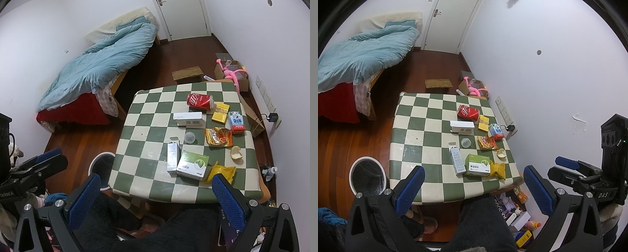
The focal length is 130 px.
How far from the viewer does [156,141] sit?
0.543 m

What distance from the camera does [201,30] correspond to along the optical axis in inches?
82.57

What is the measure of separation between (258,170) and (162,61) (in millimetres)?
1967

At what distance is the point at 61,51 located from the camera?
5.960ft

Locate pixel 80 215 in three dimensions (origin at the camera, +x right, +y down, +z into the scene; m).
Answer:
(-0.055, 0.064, 0.068)

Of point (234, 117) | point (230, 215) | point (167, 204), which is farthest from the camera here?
point (167, 204)

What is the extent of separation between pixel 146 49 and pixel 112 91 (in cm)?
80.1

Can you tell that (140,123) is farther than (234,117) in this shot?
Yes

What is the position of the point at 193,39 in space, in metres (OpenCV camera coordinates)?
(0.781, -1.781, 2.218)

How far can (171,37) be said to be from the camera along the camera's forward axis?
2359 mm

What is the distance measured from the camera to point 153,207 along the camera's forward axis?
74.5 centimetres

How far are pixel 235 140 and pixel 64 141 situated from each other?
1939 mm

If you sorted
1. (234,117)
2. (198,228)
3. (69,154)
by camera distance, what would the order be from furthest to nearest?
1. (69,154)
2. (234,117)
3. (198,228)

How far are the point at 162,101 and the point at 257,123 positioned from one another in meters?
0.646

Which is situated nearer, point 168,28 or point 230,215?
point 230,215

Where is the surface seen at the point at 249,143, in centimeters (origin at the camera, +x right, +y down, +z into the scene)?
(34.9, 5.7, 40.0)

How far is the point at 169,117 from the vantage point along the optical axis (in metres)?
0.596

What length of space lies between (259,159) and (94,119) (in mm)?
1511

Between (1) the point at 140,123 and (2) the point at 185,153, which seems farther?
(1) the point at 140,123

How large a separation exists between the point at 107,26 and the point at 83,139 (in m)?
2.450

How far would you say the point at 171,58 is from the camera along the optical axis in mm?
1896

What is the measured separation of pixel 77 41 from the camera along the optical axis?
2119 millimetres

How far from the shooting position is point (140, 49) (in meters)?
1.330
